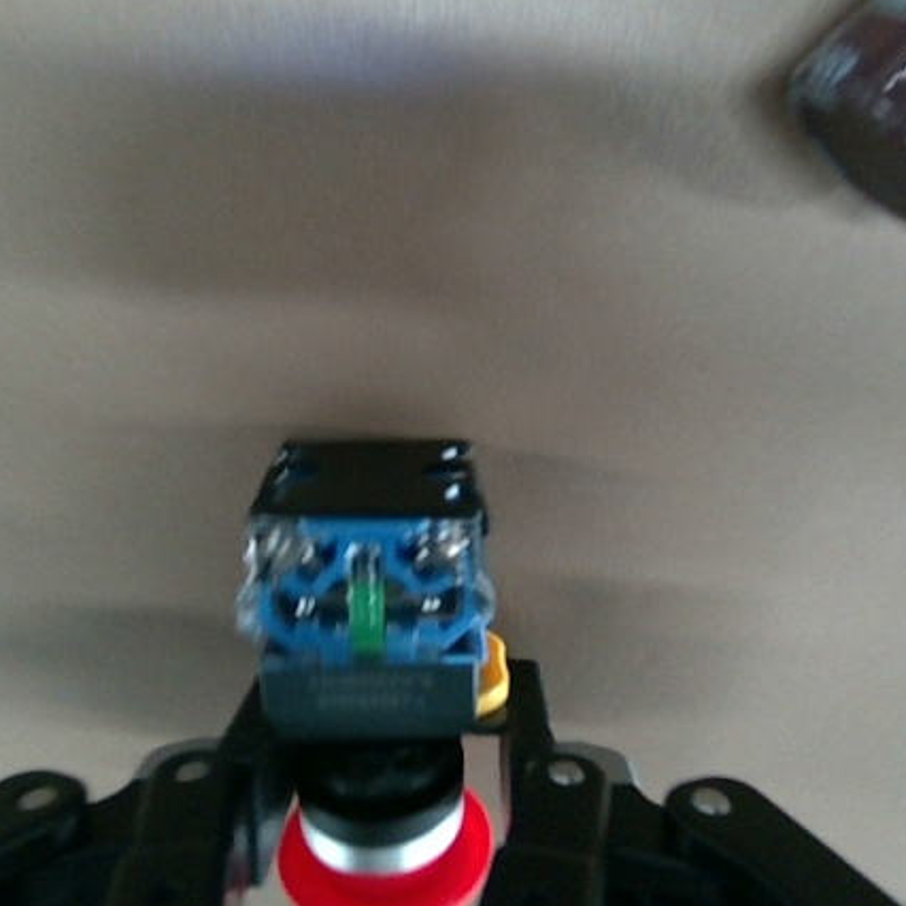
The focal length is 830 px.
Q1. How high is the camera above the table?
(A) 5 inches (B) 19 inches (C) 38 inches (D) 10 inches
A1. A

